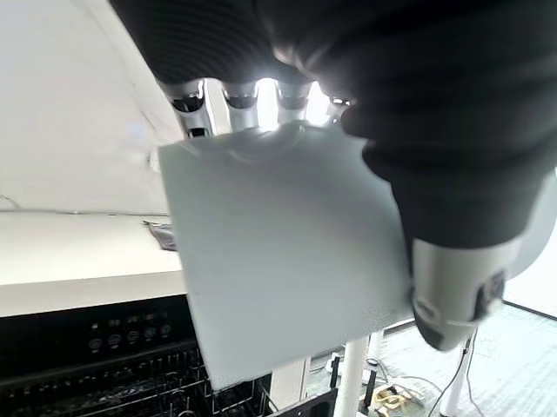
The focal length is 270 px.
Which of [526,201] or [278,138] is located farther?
[278,138]

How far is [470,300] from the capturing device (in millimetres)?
71

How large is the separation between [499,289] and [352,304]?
3.9 cm

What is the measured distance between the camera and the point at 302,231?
0.09m

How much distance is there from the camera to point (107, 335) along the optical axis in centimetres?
43.0

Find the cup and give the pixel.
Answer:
(278,261)

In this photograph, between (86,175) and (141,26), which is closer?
(141,26)

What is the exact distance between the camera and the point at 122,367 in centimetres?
45.0

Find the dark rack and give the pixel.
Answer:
[104, 373]

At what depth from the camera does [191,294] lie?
8.1 cm

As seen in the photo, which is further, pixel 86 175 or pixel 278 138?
pixel 86 175

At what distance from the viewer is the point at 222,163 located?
0.09m

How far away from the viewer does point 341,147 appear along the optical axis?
0.314ft

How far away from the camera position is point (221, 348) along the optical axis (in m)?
0.08

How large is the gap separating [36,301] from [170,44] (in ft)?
1.40

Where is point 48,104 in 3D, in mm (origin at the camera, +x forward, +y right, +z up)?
(746, -656, 332)

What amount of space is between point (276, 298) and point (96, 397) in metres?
0.55

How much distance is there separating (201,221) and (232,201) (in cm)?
1.2

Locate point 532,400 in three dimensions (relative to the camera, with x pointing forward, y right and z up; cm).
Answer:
(140.7, 131.4, -93.7)
